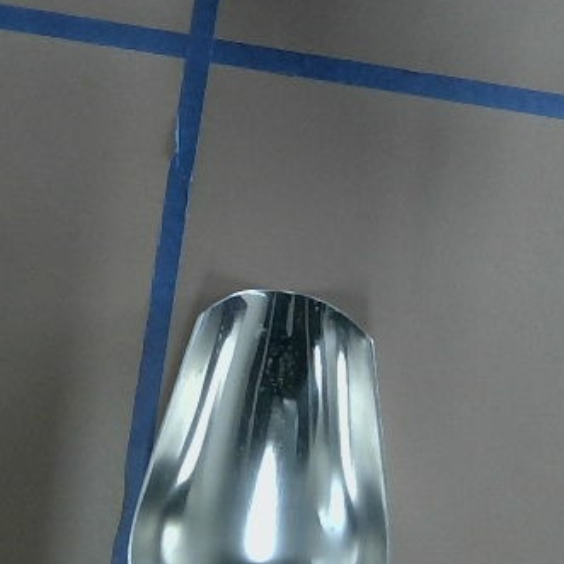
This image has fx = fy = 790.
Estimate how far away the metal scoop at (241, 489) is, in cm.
31.9
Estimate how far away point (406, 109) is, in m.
0.329
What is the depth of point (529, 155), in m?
0.332
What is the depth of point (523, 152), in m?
0.332
